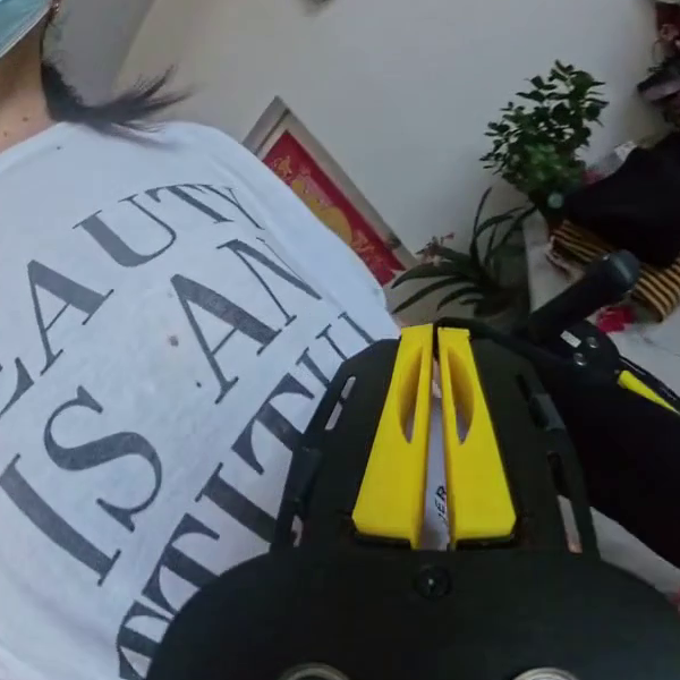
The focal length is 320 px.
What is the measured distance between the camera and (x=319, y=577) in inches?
1.90

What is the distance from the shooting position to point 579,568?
3.5cm

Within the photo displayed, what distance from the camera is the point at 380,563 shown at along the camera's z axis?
0.05m

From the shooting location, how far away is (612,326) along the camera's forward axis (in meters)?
0.47

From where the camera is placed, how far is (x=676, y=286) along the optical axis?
1.166ft

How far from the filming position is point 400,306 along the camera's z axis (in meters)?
1.93

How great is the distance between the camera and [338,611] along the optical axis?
0.139 ft
